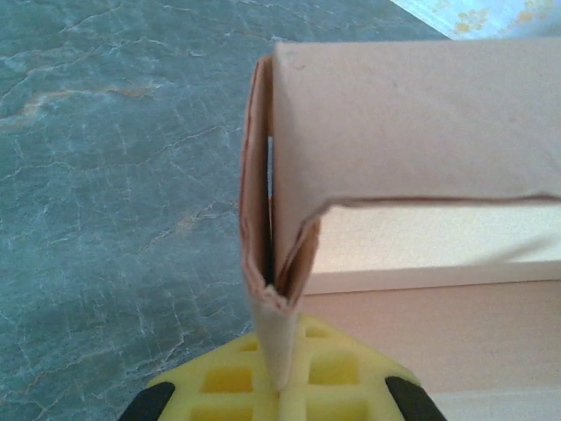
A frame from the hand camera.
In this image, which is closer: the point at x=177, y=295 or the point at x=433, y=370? The point at x=433, y=370
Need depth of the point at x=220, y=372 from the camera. 6.7 cm
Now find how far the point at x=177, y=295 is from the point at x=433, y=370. 15.7 cm
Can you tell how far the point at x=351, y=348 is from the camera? 7.1 cm
